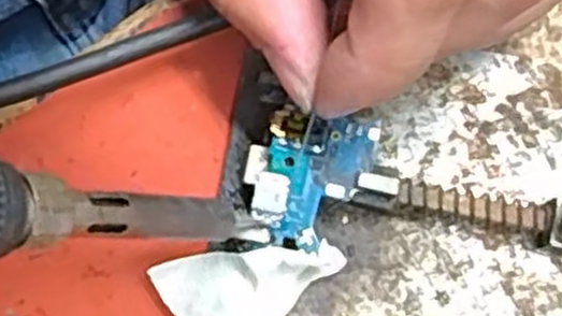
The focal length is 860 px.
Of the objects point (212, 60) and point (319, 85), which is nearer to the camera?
point (319, 85)

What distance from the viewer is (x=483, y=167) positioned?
209 mm

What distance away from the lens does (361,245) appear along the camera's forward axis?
0.673 ft

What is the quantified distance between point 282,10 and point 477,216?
68 mm

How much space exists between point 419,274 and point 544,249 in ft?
0.10

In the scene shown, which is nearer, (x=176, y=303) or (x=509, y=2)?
(x=509, y=2)

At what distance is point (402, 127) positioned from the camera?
211 mm

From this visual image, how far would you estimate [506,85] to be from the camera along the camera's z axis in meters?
0.21

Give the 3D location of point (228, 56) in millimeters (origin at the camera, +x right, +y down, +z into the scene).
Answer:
(-13, -26, 217)

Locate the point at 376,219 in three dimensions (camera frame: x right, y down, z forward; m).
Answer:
(0.023, 0.015, 0.207)

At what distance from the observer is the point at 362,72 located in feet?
0.53

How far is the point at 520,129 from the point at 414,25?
7.0 cm

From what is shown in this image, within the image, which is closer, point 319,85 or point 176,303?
point 319,85

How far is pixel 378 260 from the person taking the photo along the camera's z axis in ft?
0.67

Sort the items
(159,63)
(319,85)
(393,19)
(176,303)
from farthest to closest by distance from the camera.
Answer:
(159,63)
(176,303)
(319,85)
(393,19)

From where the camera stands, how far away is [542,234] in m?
0.20

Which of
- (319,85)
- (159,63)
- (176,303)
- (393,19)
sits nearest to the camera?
(393,19)

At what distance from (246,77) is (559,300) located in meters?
0.09

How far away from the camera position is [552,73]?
0.699 feet

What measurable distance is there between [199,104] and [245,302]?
5.3 centimetres

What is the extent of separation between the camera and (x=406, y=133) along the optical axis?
0.690 ft

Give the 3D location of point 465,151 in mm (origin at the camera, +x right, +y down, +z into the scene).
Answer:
(45, -2, 210)
